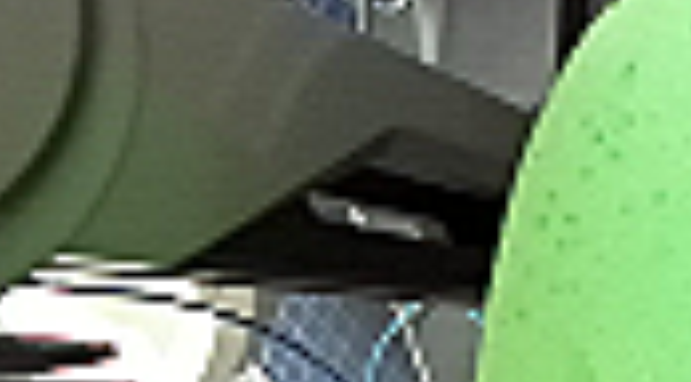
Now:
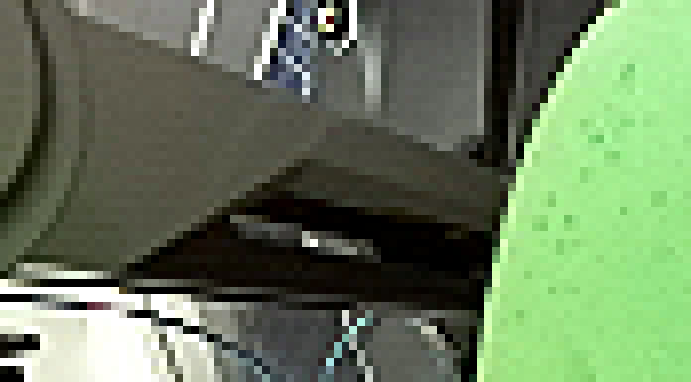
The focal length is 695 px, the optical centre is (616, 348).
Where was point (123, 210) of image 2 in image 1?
[180, 198]
